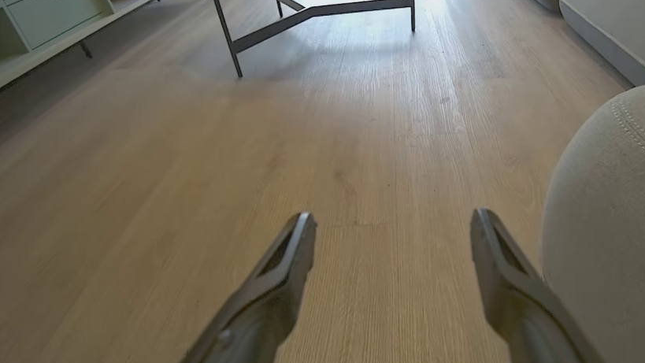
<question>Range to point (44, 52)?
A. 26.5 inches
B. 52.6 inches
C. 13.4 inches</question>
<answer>B. 52.6 inches</answer>
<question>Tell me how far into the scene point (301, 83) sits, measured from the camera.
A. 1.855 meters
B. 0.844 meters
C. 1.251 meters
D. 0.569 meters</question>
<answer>C. 1.251 meters</answer>
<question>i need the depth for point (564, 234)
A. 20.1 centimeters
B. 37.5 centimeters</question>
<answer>B. 37.5 centimeters</answer>
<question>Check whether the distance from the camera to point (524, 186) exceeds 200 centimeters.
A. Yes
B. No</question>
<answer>B. No</answer>
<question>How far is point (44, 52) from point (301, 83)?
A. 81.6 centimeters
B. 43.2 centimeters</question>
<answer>A. 81.6 centimeters</answer>
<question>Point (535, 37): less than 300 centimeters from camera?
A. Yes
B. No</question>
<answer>A. Yes</answer>
